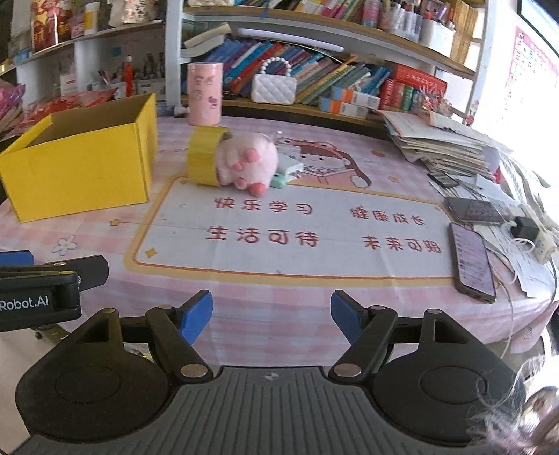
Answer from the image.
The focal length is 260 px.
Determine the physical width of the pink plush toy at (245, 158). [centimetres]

Something like 9.1 cm.

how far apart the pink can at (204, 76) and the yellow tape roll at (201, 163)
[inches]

Around 13.3 in.

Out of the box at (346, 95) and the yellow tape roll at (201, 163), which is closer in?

The yellow tape roll, I think.

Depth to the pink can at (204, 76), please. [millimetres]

531 mm or so.

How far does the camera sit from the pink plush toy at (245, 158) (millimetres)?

Roughly 335 mm from the viewpoint.

